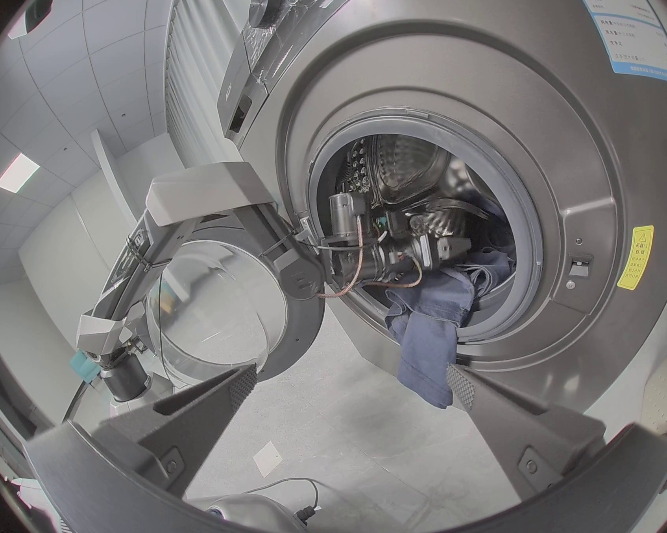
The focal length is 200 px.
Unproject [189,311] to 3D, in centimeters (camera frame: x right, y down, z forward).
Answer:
(-30.3, 9.6, 37.6)

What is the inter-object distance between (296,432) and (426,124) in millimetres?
791

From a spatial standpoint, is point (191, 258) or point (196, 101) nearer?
point (191, 258)

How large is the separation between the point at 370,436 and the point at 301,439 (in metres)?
0.222

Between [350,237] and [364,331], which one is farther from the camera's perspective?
[364,331]

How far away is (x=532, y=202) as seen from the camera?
10.7 cm

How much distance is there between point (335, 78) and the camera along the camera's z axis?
153 mm

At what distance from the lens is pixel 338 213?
25.5 centimetres

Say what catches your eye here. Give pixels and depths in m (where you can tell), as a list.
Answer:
- thin cable (316, 493)
- open door (221, 317): 0.400 m

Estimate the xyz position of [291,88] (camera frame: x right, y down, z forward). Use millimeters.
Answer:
(-51, -203, 186)

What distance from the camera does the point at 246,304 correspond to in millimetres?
402

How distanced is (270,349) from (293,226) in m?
0.285

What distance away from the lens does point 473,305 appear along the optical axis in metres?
0.270

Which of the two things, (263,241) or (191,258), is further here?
(191,258)

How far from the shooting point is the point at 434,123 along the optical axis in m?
0.125

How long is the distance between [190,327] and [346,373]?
0.515 meters

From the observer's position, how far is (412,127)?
0.138m

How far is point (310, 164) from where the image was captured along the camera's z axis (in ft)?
0.847
